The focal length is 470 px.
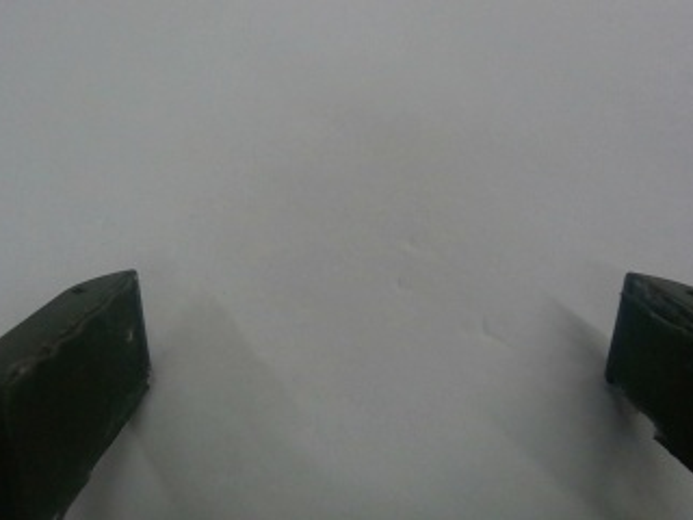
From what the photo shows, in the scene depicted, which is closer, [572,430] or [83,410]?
[83,410]

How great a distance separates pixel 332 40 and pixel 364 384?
10.2cm

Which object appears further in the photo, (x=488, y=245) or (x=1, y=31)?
(x=1, y=31)

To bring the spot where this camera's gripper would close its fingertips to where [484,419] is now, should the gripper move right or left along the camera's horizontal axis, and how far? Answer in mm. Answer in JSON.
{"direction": "right", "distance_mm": 21}

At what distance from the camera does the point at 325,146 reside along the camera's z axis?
12.2cm

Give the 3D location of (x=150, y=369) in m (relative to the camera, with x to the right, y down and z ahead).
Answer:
(-0.040, 0.022, 0.094)

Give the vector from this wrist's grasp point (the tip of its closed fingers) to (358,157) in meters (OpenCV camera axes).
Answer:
(-0.003, -0.033, 0.008)

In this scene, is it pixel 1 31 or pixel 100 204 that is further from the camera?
pixel 1 31

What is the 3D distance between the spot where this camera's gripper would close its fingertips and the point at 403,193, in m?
0.024

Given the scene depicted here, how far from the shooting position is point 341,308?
102 millimetres

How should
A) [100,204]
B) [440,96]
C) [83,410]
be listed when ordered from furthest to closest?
1. [440,96]
2. [100,204]
3. [83,410]

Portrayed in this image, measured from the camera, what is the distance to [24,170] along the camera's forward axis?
0.115 metres

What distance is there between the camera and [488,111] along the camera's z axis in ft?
0.425

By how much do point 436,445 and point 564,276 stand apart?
0.048m

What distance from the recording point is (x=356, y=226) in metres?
0.111

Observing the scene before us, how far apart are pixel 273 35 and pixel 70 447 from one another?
122mm

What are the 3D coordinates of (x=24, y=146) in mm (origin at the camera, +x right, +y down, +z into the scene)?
(-83, -29, 118)

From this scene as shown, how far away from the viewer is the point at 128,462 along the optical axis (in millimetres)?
86

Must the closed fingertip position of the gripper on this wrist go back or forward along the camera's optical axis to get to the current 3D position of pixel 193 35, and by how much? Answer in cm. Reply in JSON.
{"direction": "forward", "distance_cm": 2.6}

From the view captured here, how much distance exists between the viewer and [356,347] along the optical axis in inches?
3.86

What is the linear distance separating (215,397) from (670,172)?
0.123 meters

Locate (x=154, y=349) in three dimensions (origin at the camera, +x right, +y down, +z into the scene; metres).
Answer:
(-0.040, 0.019, 0.097)

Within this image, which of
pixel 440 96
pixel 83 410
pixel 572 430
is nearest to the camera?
pixel 83 410

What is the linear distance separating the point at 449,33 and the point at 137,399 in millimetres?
131

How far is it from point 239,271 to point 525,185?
0.073 meters

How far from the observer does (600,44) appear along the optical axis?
144 millimetres

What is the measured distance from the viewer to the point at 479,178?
119 mm
